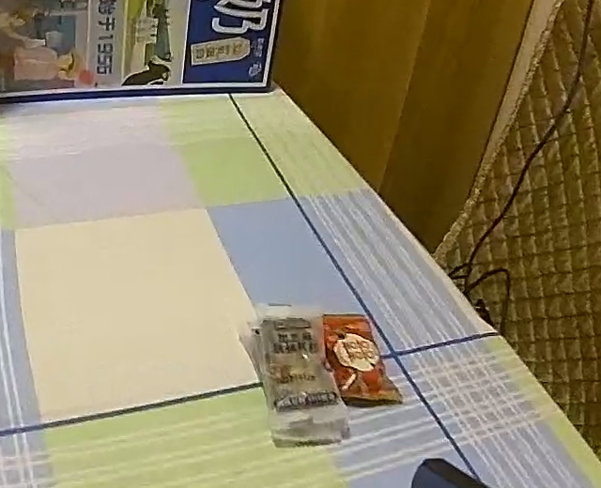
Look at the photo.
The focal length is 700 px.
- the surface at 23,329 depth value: 40 centimetres
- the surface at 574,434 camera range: 42 centimetres
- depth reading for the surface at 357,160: 99 centimetres
